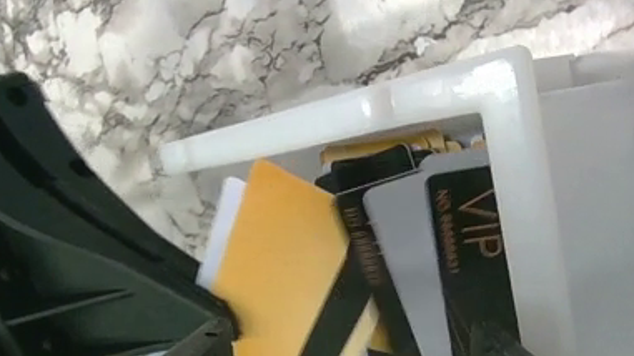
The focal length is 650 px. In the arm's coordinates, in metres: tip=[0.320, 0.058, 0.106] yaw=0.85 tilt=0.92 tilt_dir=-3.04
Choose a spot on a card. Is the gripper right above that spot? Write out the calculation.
Card: pixel (473, 262)
Going straight down, the gripper lands at: (438, 298)
Offset right in the picture ≈ 0.010 m
Offset up in the picture ≈ 0.011 m
Picture right, in the arm's axes = (cos(yaw), sin(yaw)) = (cos(0.85), sin(0.85)) = (0.660, 0.751)
Picture up, in the arm's axes = (-sin(yaw), cos(yaw)) = (-0.751, 0.660)
Move = offset right × picture right + offset up × picture up = 0.010 × (0.660, 0.751) + 0.011 × (-0.751, 0.660) = (-0.002, 0.015) m
Goal = tip + move = (0.320, 0.058) + (-0.002, 0.015) = (0.318, 0.073) m
Distance to move = √((-0.002)² + 0.015²) = 0.015 m
Lined up (within 0.02 m)? 0.015 < 0.02, so yes
